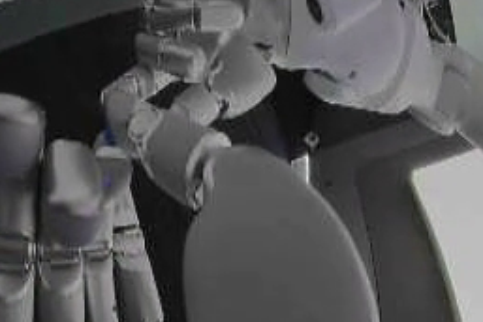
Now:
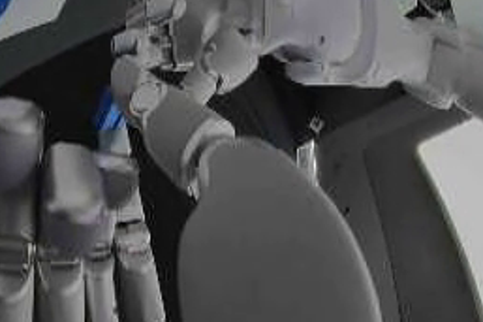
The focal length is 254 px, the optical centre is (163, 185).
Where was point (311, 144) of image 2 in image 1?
[305, 158]
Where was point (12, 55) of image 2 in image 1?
[10, 21]
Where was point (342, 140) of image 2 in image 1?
[336, 158]
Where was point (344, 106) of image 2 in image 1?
[341, 125]
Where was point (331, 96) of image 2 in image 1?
[329, 113]
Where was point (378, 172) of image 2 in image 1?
[370, 194]
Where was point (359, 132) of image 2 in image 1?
[354, 152]
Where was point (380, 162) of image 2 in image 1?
[372, 185]
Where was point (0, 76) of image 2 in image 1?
out of view
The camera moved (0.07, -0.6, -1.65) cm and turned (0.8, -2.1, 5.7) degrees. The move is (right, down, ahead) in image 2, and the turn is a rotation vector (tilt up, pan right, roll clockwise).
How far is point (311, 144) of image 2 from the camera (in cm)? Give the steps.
In image 1: (305, 158)
Lens distortion: too large to triangulate
Depth by eye ≈ 281.7 cm
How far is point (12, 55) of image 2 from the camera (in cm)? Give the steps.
In image 1: (10, 21)
Lens distortion: too large to triangulate
Depth by eye ≈ 32.6 cm
